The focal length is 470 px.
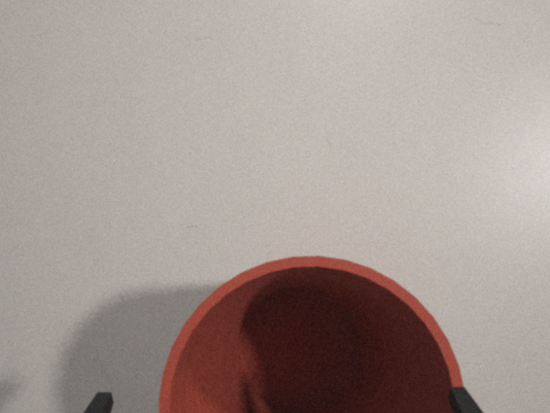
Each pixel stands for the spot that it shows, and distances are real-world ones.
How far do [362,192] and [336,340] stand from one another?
0.221 feet

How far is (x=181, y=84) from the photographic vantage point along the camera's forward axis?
0.22 metres

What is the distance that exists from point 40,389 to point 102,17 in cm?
17.4

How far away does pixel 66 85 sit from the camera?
22.3 centimetres

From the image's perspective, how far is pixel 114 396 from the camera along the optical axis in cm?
21.2

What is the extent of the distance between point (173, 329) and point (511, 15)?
213 millimetres

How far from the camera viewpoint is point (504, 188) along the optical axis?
21.7 centimetres

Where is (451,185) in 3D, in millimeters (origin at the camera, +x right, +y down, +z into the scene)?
(80, -10, 217)

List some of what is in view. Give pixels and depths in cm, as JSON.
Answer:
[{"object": "cup", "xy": [310, 364], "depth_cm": 20.8}]

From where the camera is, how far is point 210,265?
0.708ft

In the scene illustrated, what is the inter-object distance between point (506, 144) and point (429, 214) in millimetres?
48

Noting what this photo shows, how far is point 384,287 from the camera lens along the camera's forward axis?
0.437ft

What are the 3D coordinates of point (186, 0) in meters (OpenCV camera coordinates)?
(-0.042, -0.097, 0.225)

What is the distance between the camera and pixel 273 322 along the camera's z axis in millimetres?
210

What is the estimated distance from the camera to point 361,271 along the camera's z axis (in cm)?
13.4
